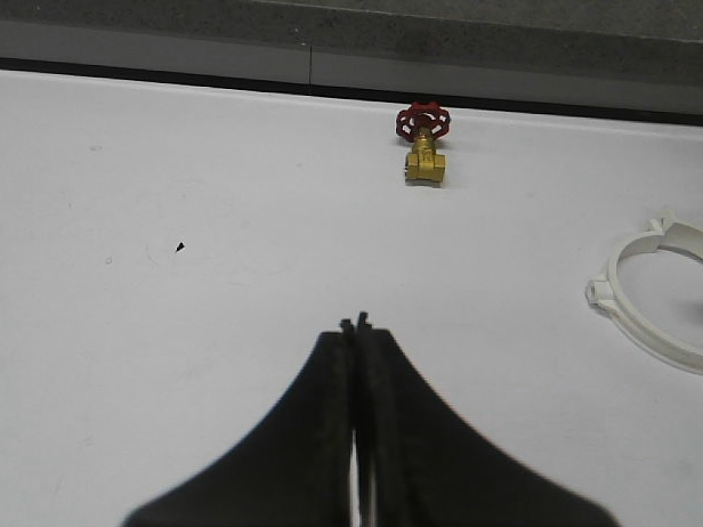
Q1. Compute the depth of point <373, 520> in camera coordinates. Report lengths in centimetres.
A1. 7.4 centimetres

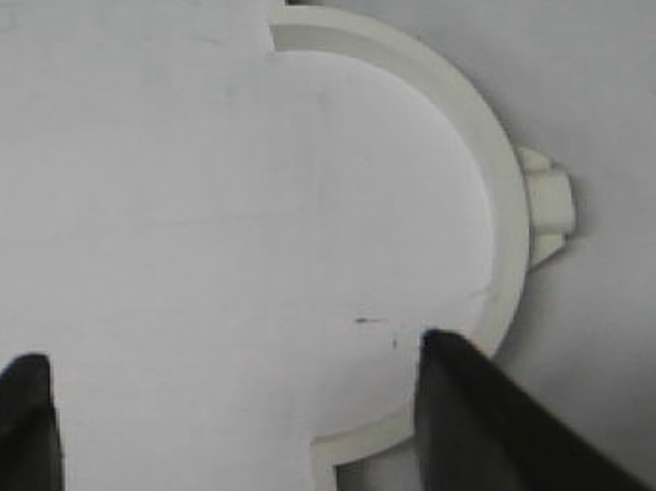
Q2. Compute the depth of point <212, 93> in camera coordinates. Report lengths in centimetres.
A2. 27.3 centimetres

